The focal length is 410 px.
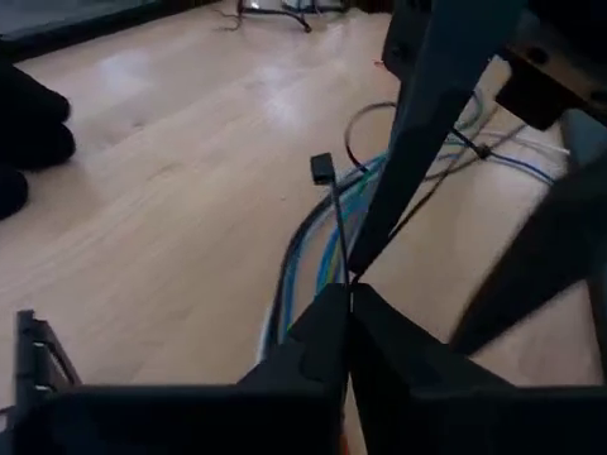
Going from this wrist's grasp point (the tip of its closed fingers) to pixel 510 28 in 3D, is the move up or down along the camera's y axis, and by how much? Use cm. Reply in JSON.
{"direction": "up", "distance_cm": 6.7}

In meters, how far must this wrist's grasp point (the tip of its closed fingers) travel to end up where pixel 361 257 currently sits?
0.013

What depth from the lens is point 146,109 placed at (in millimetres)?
310

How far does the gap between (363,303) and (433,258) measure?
0.134 m

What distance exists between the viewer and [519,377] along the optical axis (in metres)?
0.164

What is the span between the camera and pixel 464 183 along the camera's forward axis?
266 mm

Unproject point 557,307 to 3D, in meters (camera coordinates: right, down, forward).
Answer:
(0.123, 0.039, 0.194)

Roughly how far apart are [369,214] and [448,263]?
0.121 metres

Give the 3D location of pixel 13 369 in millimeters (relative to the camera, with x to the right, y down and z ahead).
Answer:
(-109, 54, 154)

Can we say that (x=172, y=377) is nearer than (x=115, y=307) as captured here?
Yes

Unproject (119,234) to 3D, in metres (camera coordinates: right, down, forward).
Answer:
(-0.094, 0.004, 0.210)

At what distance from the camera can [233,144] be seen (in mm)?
281

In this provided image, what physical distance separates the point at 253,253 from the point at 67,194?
11.5 cm

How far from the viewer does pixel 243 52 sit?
0.412m

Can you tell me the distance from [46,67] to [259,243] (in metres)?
0.282

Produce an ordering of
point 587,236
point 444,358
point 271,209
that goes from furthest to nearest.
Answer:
point 271,209 > point 587,236 > point 444,358

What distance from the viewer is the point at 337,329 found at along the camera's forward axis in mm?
78

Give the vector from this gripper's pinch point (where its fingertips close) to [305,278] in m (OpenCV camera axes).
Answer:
(-0.011, 0.005, 0.088)

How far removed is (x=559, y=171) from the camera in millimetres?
284

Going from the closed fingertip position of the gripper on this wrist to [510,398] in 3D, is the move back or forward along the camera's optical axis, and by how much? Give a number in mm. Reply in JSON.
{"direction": "back", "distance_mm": 74}

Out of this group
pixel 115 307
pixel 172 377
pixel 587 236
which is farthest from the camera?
pixel 115 307

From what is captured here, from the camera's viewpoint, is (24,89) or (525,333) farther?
(24,89)

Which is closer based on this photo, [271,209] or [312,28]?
[271,209]

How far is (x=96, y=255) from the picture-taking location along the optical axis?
7.80 inches

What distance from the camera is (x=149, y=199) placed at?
23.2cm

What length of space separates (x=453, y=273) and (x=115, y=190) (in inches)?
7.53

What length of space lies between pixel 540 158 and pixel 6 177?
34.0 centimetres
